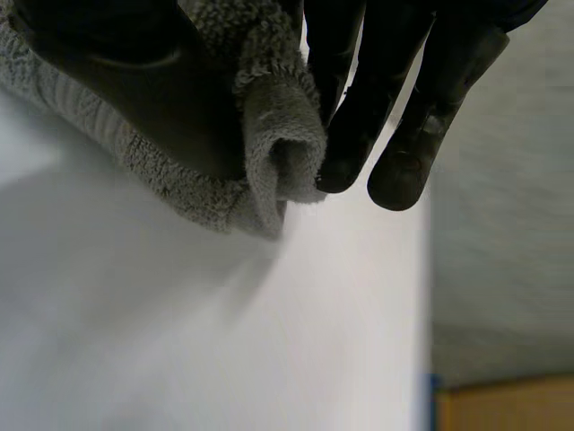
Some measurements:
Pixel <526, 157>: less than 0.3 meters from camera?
no
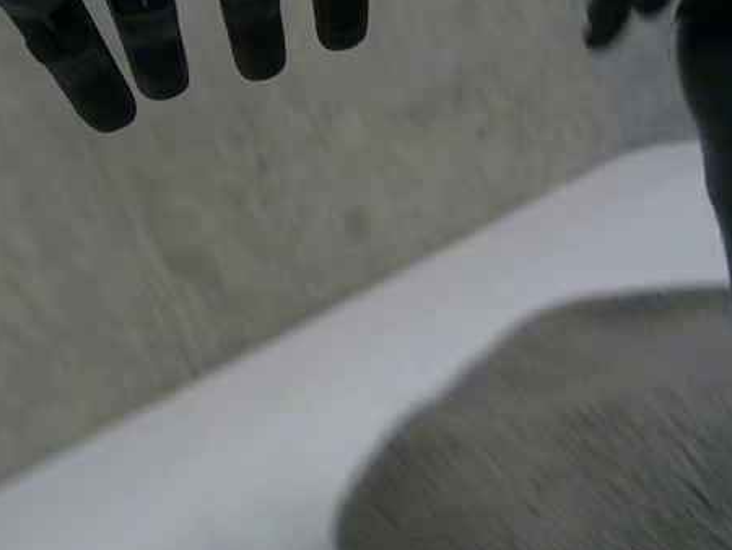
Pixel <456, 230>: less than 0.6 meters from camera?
no
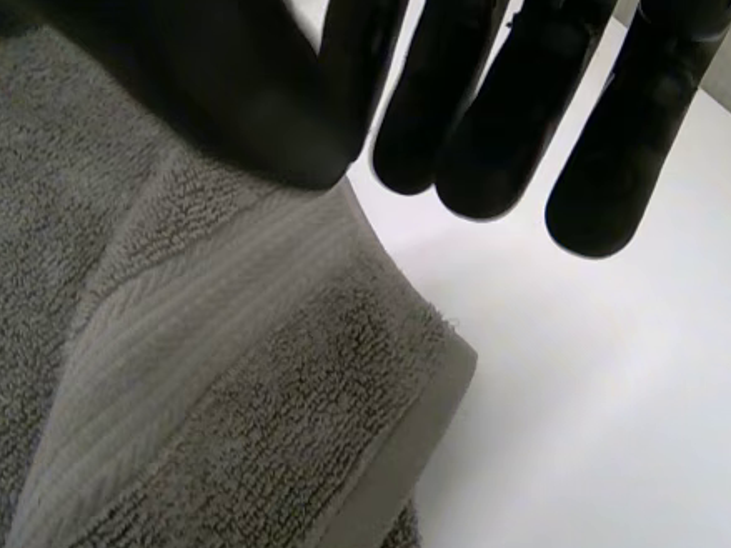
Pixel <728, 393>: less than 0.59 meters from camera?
yes
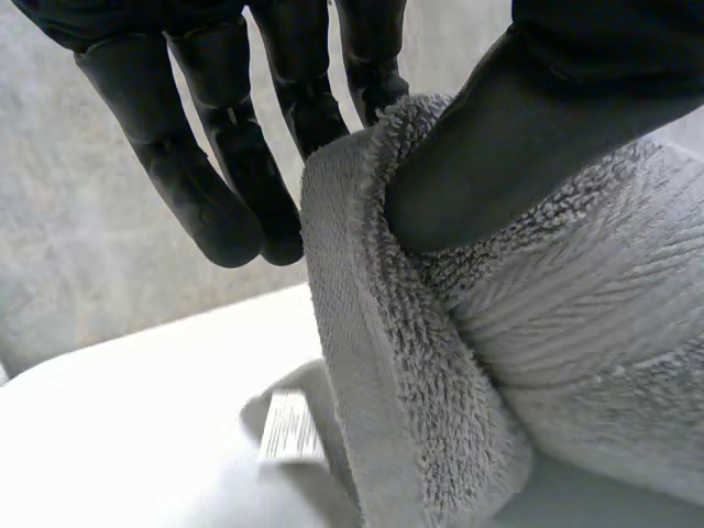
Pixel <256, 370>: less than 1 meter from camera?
yes
